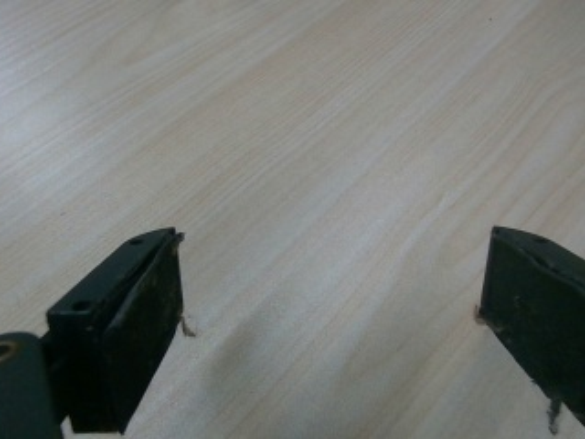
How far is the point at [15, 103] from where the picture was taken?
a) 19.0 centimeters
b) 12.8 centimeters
a
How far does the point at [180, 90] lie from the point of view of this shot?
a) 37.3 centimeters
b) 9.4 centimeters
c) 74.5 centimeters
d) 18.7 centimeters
d
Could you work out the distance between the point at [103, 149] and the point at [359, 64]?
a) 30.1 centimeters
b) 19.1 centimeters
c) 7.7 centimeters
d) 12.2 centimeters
d
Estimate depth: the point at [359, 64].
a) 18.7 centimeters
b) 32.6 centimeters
a
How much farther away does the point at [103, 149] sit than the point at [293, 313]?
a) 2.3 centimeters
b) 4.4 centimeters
b
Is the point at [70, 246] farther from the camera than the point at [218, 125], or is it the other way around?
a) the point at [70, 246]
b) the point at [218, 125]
b
